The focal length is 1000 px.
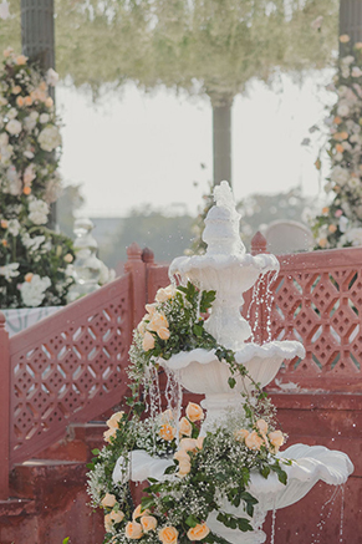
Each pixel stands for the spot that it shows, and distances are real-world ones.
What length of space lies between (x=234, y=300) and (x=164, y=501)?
105cm

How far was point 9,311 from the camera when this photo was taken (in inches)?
359

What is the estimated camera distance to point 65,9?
1278 centimetres

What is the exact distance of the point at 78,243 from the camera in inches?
412

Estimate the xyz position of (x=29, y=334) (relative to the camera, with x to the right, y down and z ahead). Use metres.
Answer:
(-1.05, 0.43, 6.96)

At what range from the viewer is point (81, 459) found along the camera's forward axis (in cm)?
717

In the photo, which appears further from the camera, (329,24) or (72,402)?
(329,24)

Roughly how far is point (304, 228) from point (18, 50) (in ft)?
13.8

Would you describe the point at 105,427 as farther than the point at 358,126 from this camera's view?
No

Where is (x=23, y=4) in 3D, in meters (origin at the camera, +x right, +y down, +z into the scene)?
(-1.57, -2.66, 10.21)

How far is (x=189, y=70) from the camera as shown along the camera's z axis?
1414 centimetres

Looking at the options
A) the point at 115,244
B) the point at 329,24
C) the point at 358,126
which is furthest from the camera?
the point at 115,244

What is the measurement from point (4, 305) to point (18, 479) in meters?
3.15

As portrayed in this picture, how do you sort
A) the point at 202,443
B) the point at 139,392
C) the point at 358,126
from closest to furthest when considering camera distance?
the point at 202,443 → the point at 139,392 → the point at 358,126

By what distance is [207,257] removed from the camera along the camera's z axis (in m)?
4.68

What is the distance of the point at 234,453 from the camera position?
4.44m

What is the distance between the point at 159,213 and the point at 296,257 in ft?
120

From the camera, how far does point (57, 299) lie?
973cm

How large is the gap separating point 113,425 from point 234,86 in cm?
1006

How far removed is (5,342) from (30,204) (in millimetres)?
3275

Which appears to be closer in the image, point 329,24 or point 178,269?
point 178,269

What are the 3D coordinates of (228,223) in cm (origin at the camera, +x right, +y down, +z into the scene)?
(23, -23, 488)

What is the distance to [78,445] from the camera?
7.16 m
